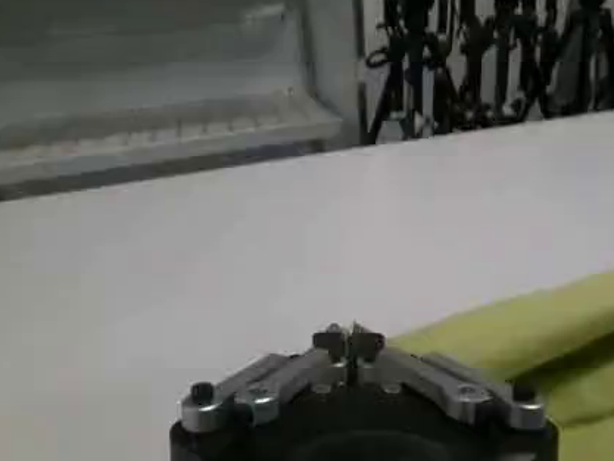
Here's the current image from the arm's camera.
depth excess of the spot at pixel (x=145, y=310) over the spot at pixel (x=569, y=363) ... 0.088 meters.
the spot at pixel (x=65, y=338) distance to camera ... 0.339 meters.
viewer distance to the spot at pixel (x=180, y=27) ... 1.296 meters.
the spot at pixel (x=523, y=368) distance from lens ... 0.269 meters.
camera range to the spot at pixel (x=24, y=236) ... 0.506 meters.
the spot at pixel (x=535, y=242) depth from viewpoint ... 0.401 meters.
